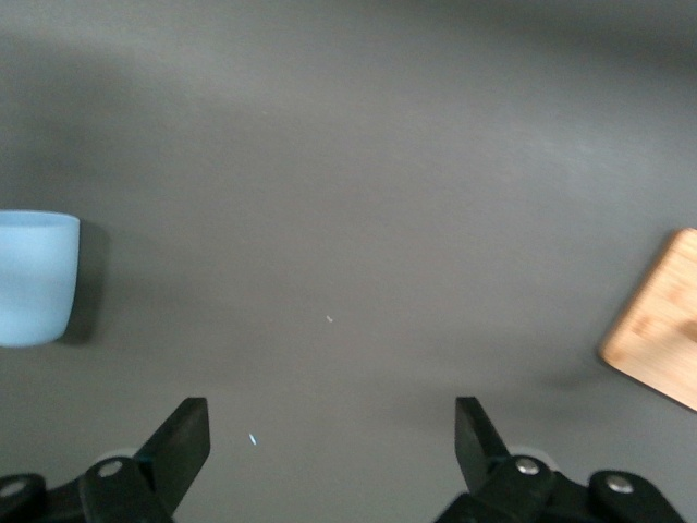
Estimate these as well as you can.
From the cup at (35, 278), how far is point (356, 223)? I need it in inches. Round it.
=> 11 inches.
what is distance of the cup at (35, 278) to the camera
I need it in inches. Round it.
=> 14 inches.
depth from camera for point (357, 398)
I need it in inches. Round it.
=> 17 inches.
Point (606, 305): less than 30 inches from camera?
=> Yes.
what is distance of point (601, 221) to the camera
I need it in inches. Round it.
=> 17 inches.
depth from camera for point (356, 223)
I need it in inches. Round it.
=> 16 inches.
the depth at point (129, 332)? I need it in inches. Round it.
=> 16 inches.
Camera distance of point (511, 490)? I need it in inches. Round it.
=> 4 inches.
